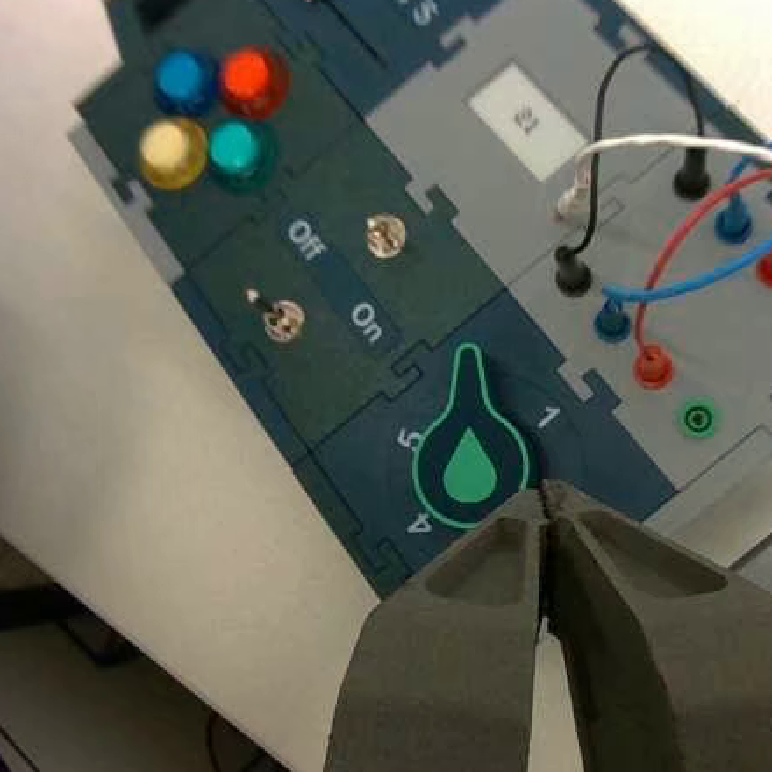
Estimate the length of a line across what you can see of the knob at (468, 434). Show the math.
Actual size ≈ 3.6 cm
Endpoints: (412, 463), (503, 418)
Size in pixels = √((503 - 412)² + (463 - 418)²) = 102 px
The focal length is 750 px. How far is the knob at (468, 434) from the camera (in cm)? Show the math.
Depth = focal length · actual size / size in pixels = 750 · 3.6 / 102 = 26.5 cm
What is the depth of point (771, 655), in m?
0.07
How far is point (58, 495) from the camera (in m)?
0.41
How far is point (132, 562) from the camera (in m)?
0.40
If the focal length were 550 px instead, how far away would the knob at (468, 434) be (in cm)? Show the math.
Depth = focal length · actual size / size in pixels = 550 · 3.6 / 102 = 19.4 cm
